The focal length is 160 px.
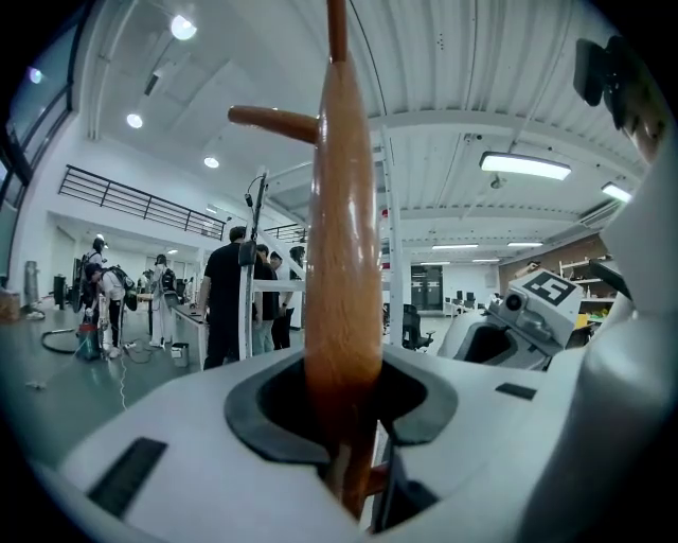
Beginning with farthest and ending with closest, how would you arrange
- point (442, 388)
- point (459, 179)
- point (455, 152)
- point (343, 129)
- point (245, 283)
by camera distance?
point (459, 179)
point (455, 152)
point (245, 283)
point (343, 129)
point (442, 388)

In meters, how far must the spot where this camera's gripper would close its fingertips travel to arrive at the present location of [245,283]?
0.628

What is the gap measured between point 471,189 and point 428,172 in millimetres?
921

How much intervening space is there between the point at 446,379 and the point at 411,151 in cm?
212.5

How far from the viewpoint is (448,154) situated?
139.3cm

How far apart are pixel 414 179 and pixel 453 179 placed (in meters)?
0.588

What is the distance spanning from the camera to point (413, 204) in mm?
2661

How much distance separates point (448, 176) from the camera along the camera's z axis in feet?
5.823

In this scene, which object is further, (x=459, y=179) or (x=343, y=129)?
(x=459, y=179)

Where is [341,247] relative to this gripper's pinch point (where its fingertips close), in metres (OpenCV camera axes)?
(-0.006, -0.063, -0.035)

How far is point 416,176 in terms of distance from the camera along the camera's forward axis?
1909 mm

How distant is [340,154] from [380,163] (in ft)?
1.664

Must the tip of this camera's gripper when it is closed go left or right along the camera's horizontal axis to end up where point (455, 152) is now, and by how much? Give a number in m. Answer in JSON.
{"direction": "right", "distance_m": 1.320}

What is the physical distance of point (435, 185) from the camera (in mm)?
2019

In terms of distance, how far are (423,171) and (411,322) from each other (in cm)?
243.6

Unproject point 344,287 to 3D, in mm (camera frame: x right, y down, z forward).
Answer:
(3, 9, 73)

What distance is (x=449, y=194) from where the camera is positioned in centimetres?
220.1

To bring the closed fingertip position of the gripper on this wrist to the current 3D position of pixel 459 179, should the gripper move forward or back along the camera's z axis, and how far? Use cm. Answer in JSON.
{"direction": "forward", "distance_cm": 168.0}

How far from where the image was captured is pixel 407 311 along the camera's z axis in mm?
2759

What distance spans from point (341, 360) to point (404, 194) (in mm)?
2868

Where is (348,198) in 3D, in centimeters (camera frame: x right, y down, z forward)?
(0.5, -3.6, 7.9)

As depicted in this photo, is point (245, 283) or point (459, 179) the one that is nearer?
point (245, 283)

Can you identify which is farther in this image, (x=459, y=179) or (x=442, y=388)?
(x=459, y=179)

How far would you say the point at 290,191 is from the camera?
674 mm

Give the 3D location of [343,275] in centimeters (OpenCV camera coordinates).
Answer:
(0.3, 0.3, 7.4)

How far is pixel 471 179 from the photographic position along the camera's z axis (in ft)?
5.621

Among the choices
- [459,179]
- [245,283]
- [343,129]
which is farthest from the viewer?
[459,179]
